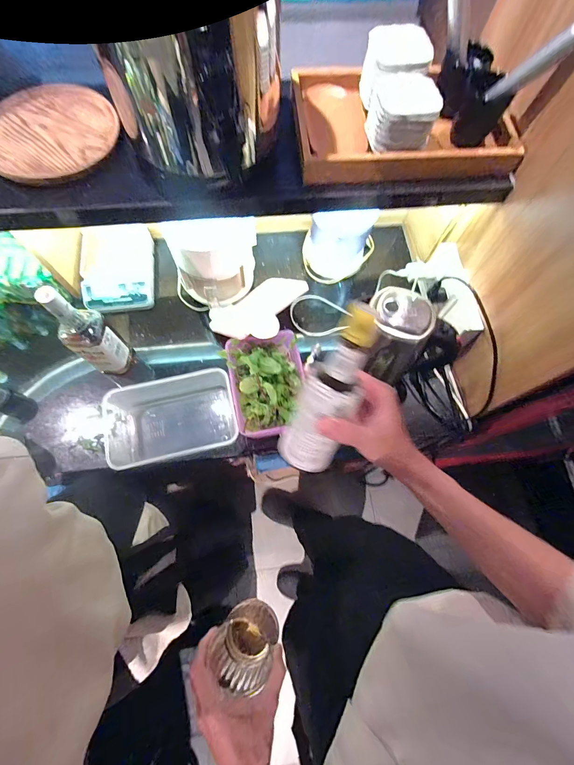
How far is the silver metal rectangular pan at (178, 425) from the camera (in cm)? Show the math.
Edges: (102, 432), (234, 404)
Real size ≈ 29.0 cm
Size in the image = √((234 − 102)² + (432 − 404)²) = 135 px
Focal length ≈ 340 px
Distance from the camera = focal length × real size / size in the image = 340 × 29.0 / 135 = 73.0 cm
